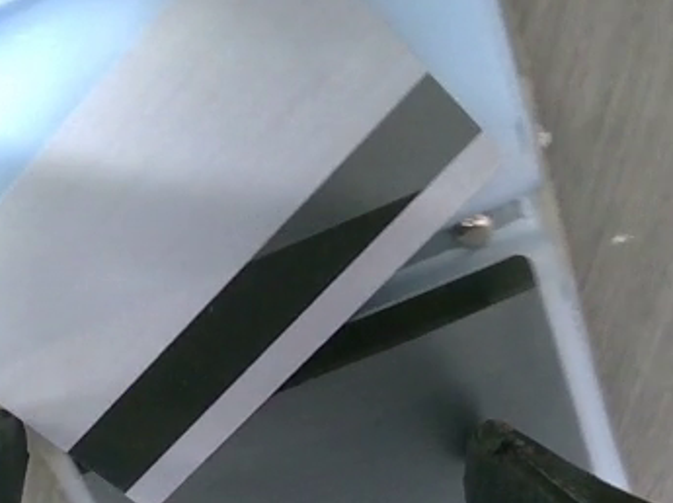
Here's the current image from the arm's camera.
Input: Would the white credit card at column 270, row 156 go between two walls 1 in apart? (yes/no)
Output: no
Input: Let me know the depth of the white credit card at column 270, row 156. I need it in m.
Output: ~0.127 m
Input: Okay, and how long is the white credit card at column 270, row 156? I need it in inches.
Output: ~3.3 in
